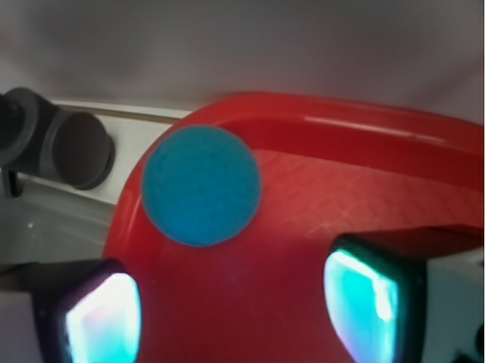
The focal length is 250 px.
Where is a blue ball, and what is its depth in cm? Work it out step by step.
Position in the image: (202, 187)
Edge pixels: (201, 126), (201, 246)
Apparent size = 246 − 126 = 120 px
Actual size ≈ 4.3 cm
Depth = focal length × actual size / apparent size = 250 × 4.3 / 120 = 9.0 cm
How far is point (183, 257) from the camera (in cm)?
11.0
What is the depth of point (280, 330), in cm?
9.5
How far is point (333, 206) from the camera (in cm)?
10.2
